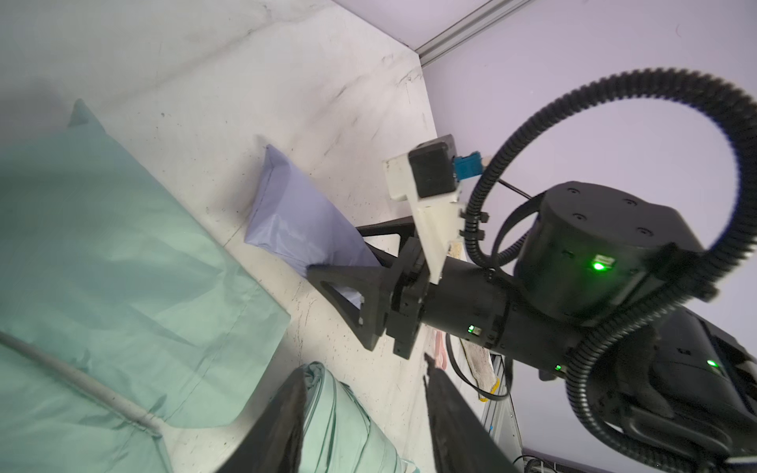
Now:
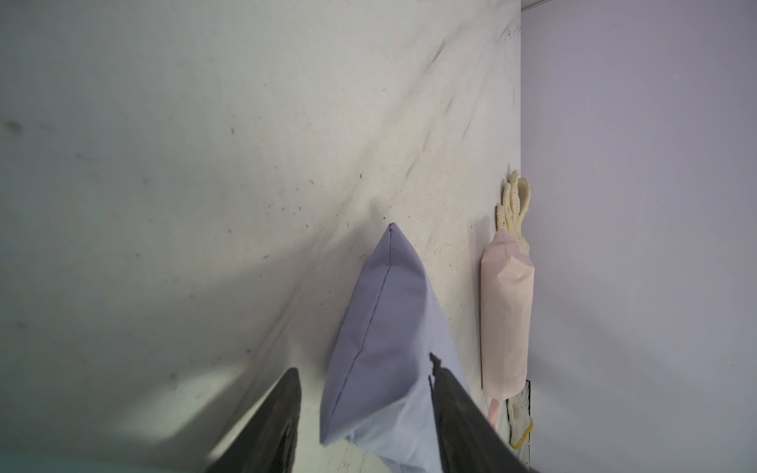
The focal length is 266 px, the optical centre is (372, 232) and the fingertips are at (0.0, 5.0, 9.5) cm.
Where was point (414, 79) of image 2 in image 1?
[323, 106]
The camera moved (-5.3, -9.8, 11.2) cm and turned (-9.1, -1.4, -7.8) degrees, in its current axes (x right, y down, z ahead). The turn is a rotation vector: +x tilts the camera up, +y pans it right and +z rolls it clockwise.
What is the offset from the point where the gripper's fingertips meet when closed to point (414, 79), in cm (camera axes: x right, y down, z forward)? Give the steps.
Same point in image 1: (323, 106)
Lens distortion: small
Corrected for the turn = (323, 106) rotated by (9.1, 1.4, 7.8) degrees = (347, 44)
Shift in x = 347 - 414 = -67 px
Pixels from centre = 347 - 372 = -25 px
Depth = (focal length * move right - pixels from centre * move ahead) / shift = (266 * (-5.3) - (-25) * 11.2) / (-67) = (-1409.8 - (-280)) / (-67) = -1129.8 / (-67) = 16.9 cm
Right of the camera ~ 2.7 cm
Down from the camera ~ -9.1 cm
From the fingertips = (right, down, depth) - fingertips = (2.7, -9.1, 16.9) - (0.0, 5.0, 9.5) = (2.7, -14.1, 7.4) cm
Is that point where the fingertips would close? no
